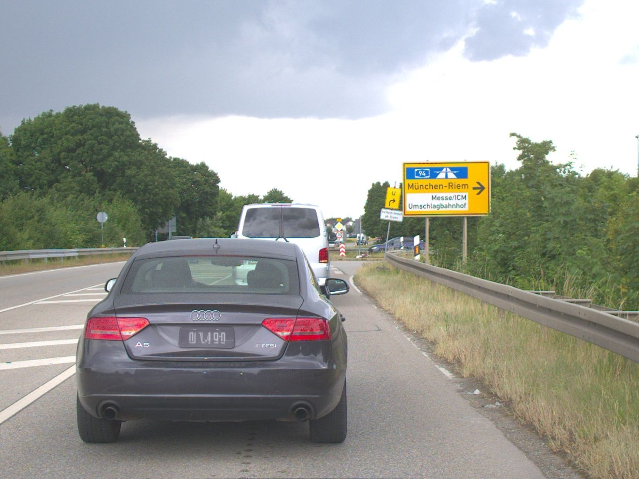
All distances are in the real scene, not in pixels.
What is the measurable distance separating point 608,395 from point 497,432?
0.85 metres

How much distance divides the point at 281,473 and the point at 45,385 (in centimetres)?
499

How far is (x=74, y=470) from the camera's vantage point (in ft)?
27.9

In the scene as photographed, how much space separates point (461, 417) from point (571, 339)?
3301mm

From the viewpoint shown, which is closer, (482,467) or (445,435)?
(482,467)

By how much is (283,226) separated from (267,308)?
17.0 metres

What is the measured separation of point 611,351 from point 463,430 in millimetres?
2110

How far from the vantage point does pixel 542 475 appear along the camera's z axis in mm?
8324

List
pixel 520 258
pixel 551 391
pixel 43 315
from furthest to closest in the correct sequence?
1. pixel 520 258
2. pixel 43 315
3. pixel 551 391

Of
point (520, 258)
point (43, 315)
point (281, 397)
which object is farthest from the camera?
point (520, 258)

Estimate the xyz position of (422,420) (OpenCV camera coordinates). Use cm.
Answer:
(80, 140, 1067)

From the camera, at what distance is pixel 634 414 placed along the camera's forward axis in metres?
9.11

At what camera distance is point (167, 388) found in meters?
8.30

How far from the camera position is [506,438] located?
9.82 metres

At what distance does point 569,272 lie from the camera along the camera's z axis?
24.4 m

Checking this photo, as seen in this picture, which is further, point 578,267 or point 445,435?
point 578,267

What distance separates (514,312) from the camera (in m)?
17.7

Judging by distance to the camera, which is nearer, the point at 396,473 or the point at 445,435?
the point at 396,473

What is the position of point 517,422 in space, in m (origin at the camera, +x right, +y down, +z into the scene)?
(1.51, 1.38, 10.46)

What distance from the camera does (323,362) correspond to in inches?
331

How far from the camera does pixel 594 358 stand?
1240 centimetres

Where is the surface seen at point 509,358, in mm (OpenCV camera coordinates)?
(1897, 1185, 13736)

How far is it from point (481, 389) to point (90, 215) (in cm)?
6469
